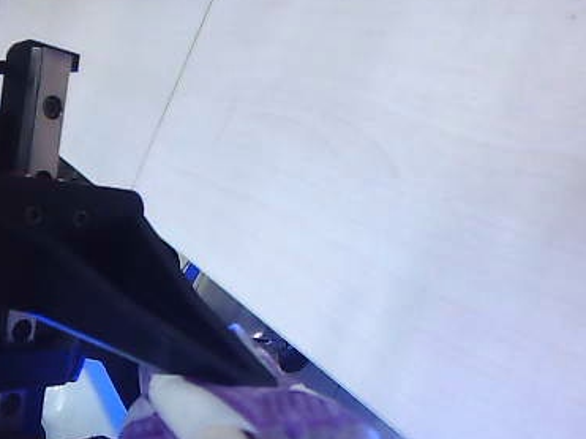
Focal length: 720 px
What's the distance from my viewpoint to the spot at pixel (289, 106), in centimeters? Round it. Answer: 43 centimeters
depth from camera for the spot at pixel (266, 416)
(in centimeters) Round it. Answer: 13 centimeters
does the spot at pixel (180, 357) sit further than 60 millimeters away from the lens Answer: yes
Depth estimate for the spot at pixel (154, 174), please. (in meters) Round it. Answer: 0.54 meters
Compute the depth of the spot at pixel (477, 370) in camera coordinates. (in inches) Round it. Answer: 11 inches
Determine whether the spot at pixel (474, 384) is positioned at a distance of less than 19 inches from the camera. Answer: yes
